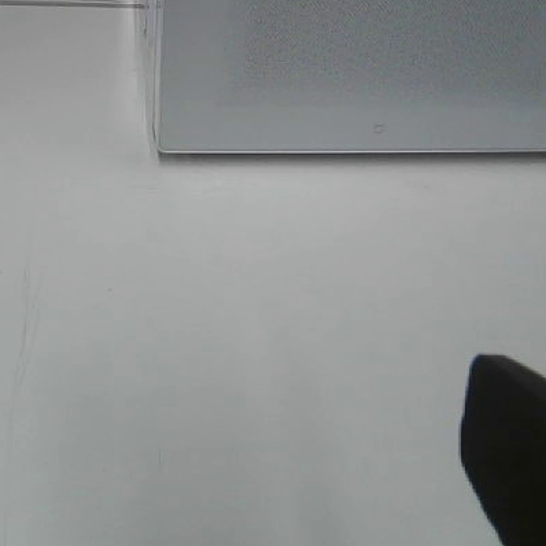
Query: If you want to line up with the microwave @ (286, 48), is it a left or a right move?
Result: My answer: right.
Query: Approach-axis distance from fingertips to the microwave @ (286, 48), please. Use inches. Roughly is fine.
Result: Something like 15 in.
